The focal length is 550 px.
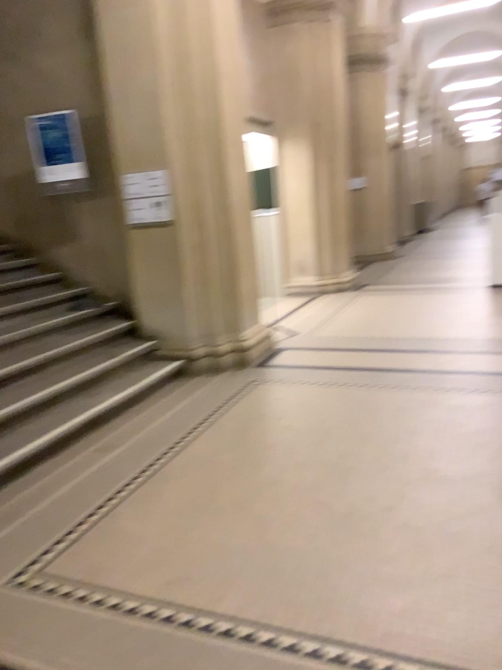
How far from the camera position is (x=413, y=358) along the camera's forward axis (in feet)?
16.1

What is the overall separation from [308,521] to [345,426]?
3.74 feet

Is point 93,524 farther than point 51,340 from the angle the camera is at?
No

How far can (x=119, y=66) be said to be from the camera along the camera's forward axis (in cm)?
468

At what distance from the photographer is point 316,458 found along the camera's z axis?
3231 millimetres

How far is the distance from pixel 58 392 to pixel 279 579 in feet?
8.21

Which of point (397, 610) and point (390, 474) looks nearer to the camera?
point (397, 610)

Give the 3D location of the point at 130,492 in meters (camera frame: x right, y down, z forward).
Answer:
(-0.66, 0.86, 3.02)

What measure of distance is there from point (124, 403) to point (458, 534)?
269cm

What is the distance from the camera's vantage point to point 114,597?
219cm

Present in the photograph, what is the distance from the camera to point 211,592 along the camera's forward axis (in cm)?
218

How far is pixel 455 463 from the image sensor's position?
3.02 m

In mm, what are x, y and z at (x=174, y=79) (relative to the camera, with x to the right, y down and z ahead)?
(-638, -2129, 4626)

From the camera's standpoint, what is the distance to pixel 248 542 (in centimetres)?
247

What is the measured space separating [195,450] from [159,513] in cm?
73

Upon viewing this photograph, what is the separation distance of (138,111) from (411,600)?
4159mm

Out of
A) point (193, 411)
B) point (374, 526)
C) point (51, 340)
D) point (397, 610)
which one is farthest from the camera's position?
point (51, 340)

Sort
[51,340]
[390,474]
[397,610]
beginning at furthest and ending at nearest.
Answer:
[51,340], [390,474], [397,610]

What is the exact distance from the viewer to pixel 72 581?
2.31 m

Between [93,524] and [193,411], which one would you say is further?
[193,411]

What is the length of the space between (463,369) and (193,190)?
2763mm

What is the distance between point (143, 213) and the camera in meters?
4.89

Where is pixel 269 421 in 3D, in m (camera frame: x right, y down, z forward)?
(0.13, 0.60, 3.84)
